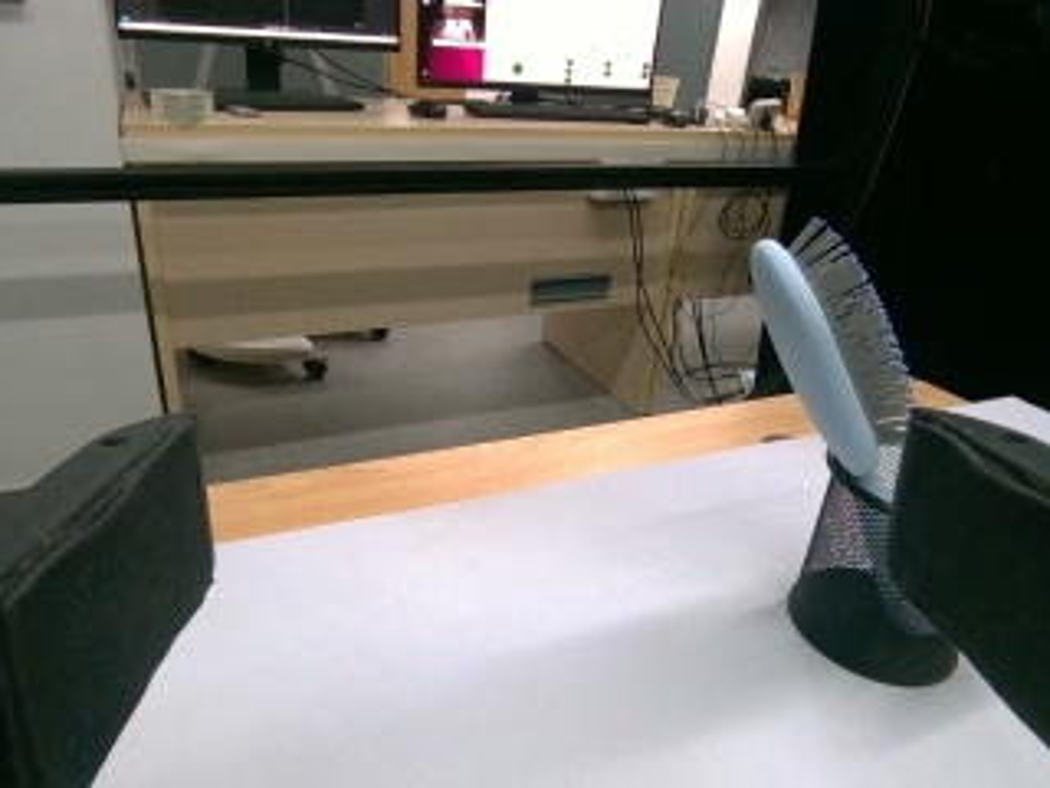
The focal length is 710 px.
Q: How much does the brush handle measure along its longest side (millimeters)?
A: 116 millimeters.
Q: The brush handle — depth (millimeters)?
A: 291 millimeters.
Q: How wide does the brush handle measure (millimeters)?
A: 23 millimeters.
